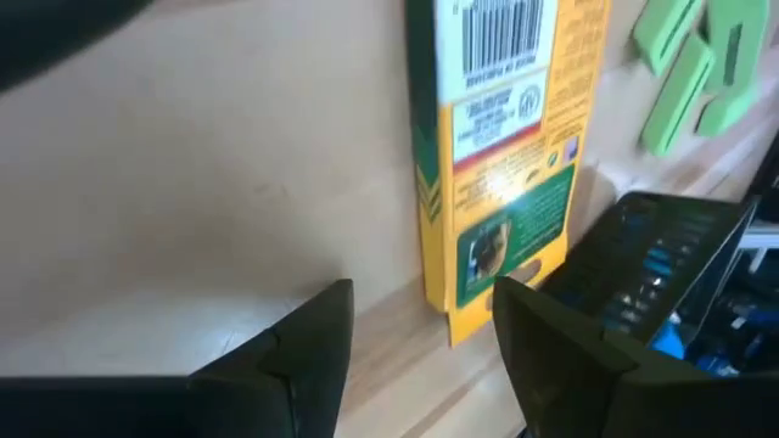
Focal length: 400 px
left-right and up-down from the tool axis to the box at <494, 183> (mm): right: 21 and up: 25
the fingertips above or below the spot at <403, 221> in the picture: below
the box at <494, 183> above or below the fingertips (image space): above
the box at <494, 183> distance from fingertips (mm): 40
